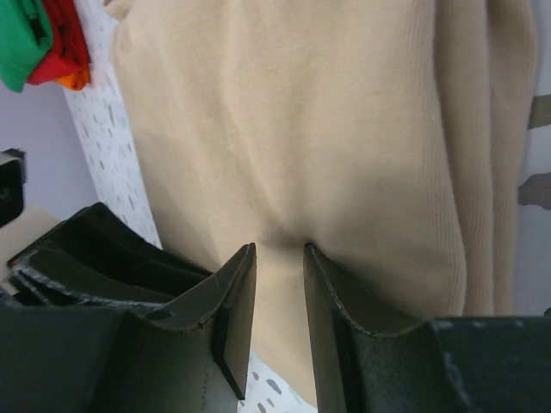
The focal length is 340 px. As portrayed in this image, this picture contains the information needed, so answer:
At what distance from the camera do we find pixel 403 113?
3.53 inches

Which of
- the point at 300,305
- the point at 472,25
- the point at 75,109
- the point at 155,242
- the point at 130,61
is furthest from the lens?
the point at 75,109

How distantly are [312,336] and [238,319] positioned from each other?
1.43 inches

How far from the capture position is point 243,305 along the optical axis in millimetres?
104

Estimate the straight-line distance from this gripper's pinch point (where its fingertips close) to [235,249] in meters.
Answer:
0.037

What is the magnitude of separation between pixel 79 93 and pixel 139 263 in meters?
0.373

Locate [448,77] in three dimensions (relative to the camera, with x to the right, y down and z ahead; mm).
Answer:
(41, -33, 82)

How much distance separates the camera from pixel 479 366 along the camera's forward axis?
0.100 ft

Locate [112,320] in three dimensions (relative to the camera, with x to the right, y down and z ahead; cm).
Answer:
(-1.7, 1.1, 3.4)

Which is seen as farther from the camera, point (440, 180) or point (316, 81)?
point (316, 81)

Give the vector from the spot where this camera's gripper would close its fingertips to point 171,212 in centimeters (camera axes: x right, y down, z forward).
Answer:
(-7.3, -1.7, 7.7)

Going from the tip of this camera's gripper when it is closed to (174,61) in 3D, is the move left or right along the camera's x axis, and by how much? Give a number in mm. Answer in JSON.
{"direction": "left", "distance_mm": 46}

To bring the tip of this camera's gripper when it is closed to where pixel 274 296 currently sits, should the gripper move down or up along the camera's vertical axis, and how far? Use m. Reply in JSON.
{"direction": "down", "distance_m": 0.025}

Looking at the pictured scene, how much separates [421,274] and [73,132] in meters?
0.668

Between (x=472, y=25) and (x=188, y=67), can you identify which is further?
(x=188, y=67)

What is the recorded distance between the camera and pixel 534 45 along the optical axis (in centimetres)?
7.5

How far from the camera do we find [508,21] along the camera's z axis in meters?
0.073

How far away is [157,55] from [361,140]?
0.115 metres

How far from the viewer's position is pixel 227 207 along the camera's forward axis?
0.550 ft

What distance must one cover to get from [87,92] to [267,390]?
41.3 cm

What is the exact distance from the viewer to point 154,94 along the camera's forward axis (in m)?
0.186

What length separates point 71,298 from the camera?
0.605 ft

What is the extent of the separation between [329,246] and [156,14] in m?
0.128

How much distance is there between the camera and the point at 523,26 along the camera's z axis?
0.240 feet

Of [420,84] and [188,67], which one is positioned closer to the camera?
[420,84]

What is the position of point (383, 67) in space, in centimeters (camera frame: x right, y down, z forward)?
(2.7, -3.8, 9.0)

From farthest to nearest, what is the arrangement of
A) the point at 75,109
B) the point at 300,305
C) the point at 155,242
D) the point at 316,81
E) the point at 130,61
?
the point at 75,109 → the point at 155,242 → the point at 130,61 → the point at 300,305 → the point at 316,81
